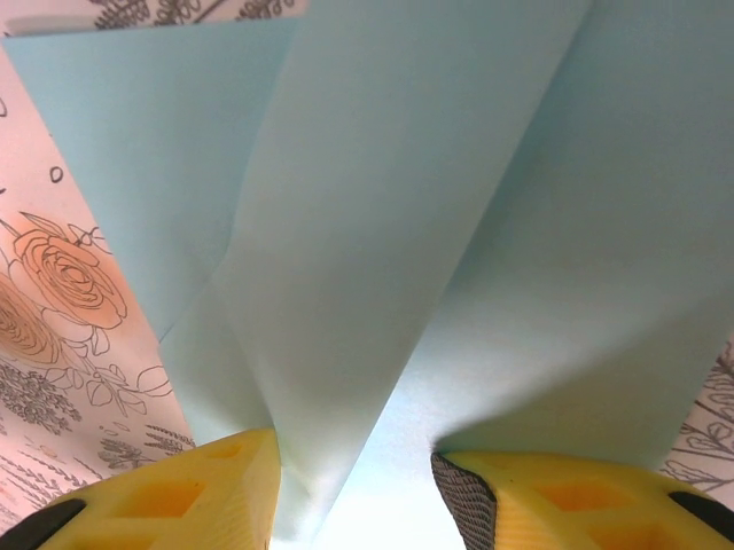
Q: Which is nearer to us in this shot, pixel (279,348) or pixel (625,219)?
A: pixel (625,219)
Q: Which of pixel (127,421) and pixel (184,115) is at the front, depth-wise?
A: pixel (184,115)
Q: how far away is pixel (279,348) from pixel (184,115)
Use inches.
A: ~1.7 in
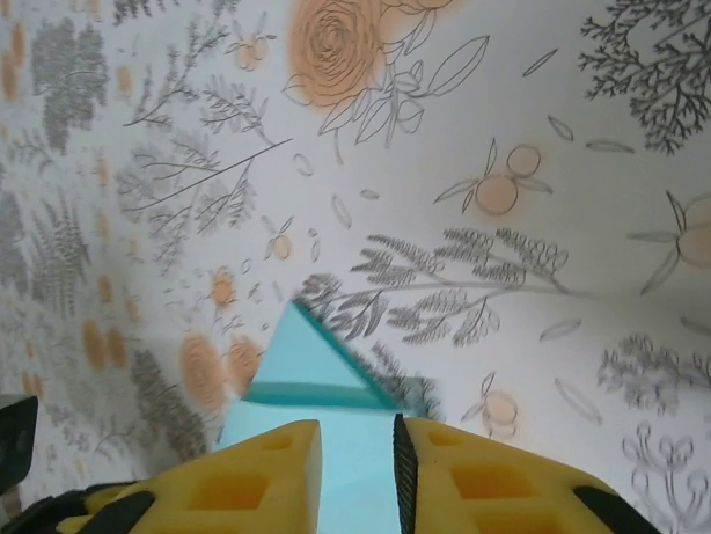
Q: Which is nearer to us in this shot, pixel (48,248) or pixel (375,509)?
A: pixel (375,509)
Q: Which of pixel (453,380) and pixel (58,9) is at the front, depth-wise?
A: pixel (453,380)
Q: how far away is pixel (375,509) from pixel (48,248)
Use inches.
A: ~13.5 in
